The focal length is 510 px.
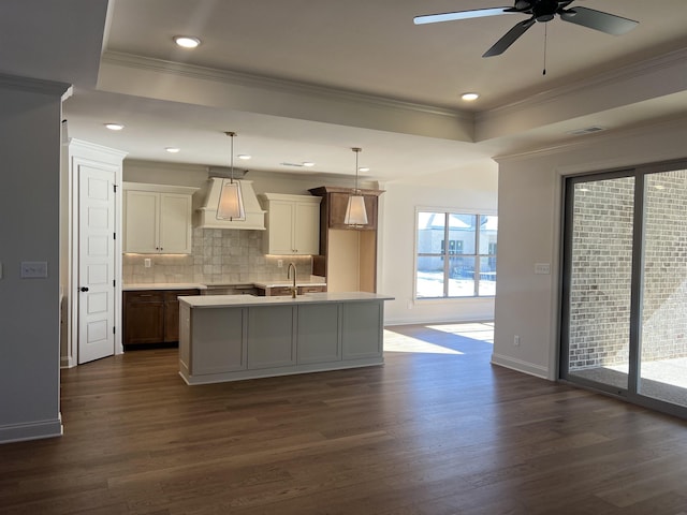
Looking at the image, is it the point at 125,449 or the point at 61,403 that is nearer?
the point at 125,449

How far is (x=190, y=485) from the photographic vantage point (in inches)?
115

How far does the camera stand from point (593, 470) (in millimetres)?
3219

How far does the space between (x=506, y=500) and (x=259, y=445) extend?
164cm

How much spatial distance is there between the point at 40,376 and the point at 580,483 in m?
3.61

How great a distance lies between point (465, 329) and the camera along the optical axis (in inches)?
338

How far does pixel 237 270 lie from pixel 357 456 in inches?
192

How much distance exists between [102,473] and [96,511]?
1.46 ft

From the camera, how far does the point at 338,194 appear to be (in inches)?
313

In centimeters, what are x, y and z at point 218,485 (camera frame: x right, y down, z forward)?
(-72, 131, 292)

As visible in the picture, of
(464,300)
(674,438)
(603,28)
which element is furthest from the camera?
(464,300)

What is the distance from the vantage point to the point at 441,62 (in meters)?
3.79

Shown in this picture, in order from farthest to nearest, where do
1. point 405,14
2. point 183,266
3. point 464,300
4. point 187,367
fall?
point 464,300 → point 183,266 → point 187,367 → point 405,14

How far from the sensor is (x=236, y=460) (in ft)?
10.7

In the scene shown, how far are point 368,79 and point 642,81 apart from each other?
2060mm

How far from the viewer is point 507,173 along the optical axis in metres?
6.02

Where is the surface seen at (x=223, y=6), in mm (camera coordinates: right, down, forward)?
(-699, -1463, 2963)

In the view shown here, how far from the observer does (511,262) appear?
19.5ft

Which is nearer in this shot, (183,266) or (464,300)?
(183,266)

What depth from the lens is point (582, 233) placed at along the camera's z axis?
5.25 m

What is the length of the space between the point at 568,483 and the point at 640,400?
2062mm

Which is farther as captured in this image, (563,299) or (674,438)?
(563,299)

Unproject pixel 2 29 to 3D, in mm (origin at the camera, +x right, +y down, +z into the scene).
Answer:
(-1761, -1179, 2623)
